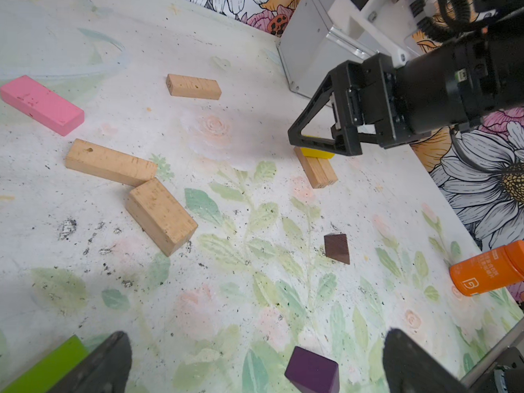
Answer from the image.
With the gripper opened to 70 millimetres, will the pink brick at <41, 104> fit between the fingers?
a: No b: Yes
b
What is the distance between the dark-brown brick at <337, 248> and the purple brick at <314, 379>, measured point to point?
a: 254 millimetres b: 152 millimetres c: 91 millimetres d: 55 millimetres
b
From where the camera stands, is the orange bottle or the lime-green brick at <13, 390> closer?
a: the lime-green brick b: the orange bottle
a
Work out how far the purple brick at <314, 379> is from the camera's viewpoint.
a: 234 millimetres b: 135 millimetres c: 407 millimetres
a
